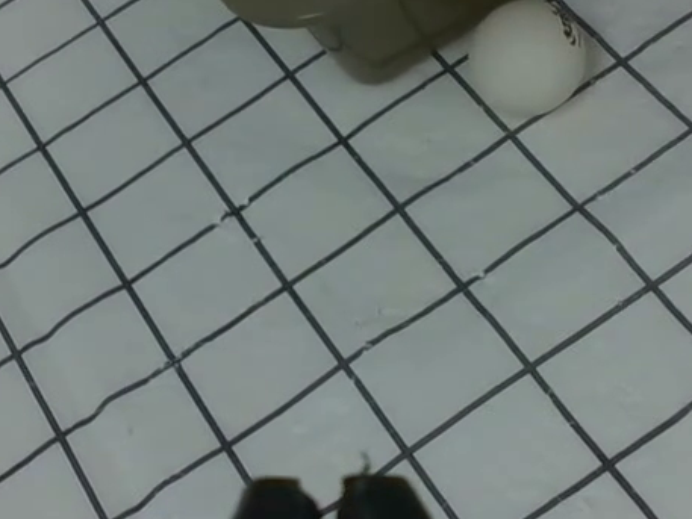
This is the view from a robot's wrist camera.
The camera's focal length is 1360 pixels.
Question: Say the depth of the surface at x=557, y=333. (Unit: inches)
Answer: 17.3

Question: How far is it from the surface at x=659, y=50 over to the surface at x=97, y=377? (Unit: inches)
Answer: 9.0

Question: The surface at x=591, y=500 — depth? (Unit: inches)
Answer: 16.2

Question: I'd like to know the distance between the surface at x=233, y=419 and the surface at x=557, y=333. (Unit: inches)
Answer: 4.3

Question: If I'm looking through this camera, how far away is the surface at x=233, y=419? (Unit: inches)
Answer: 17.8

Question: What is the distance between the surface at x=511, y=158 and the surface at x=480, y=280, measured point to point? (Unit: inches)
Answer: 1.9

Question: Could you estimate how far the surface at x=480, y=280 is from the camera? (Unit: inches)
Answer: 17.9

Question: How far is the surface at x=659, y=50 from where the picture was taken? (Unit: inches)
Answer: 19.0

